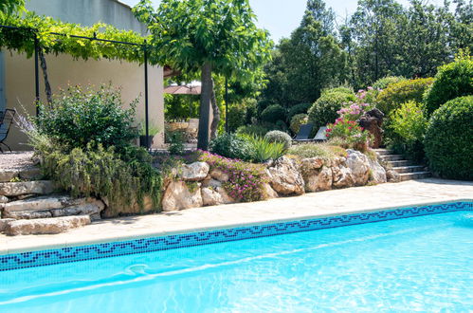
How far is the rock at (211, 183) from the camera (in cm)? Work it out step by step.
Opposite edges: (202, 182), (221, 184)
Physical size ≈ 37.2 cm
Size in the image = √((221 - 202)² + (184 - 182)²) = 19 px
Focal length ≈ 420 px
Depth = focal length · physical size / size in the image = 420 · 37.2 / 19 = 822.3 cm
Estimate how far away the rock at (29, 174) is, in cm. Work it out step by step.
Opposite edges: (18, 175), (41, 172)
Physical size ≈ 36.6 cm
Size in the image = √((41 - 18)² + (175 - 172)²) = 23 px
Depth = focal length · physical size / size in the image = 420 · 36.6 / 23 = 668.3 cm
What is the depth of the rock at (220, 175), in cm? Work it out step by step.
Opposite edges: (210, 171), (228, 179)
Physical size ≈ 36.9 cm
Size in the image = √((228 - 210)² + (179 - 171)²) = 20 px
Depth = focal length · physical size / size in the image = 420 · 36.9 / 20 = 774.9 cm
